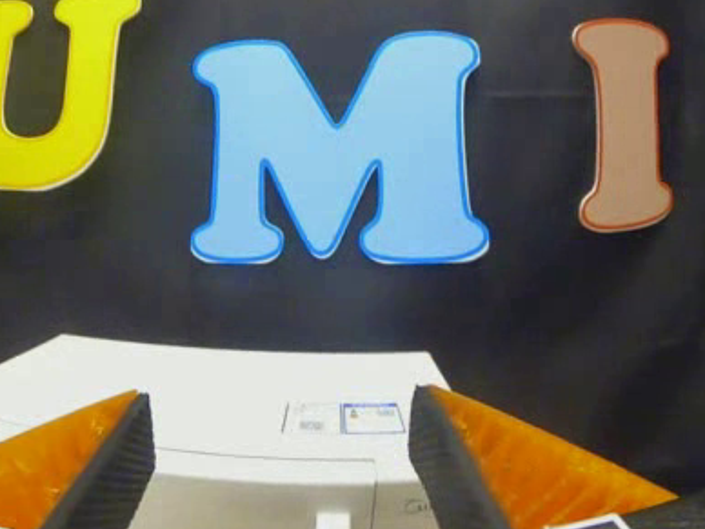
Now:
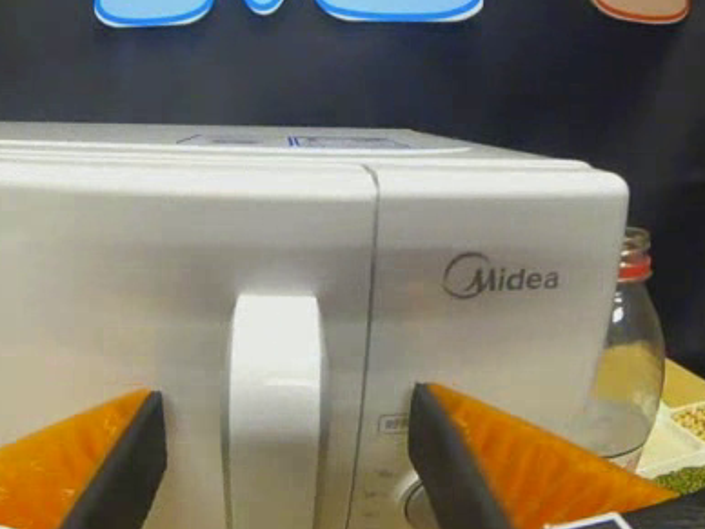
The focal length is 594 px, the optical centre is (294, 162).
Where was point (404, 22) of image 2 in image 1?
[428, 264]
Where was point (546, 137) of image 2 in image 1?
[541, 322]
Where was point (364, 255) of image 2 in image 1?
[371, 515]
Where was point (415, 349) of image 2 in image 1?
out of view
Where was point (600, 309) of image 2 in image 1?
hidden
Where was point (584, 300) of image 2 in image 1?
hidden
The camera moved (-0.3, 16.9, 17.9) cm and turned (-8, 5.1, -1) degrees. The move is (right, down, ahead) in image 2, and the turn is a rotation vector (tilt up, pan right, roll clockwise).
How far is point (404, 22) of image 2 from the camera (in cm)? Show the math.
Same point in image 1: (428, 264)
Lens distortion: too large to triangulate
Depth ≈ 48.8 cm
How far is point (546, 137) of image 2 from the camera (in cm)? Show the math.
Same point in image 1: (541, 322)
Lens distortion: too large to triangulate
Depth ≈ 50.9 cm
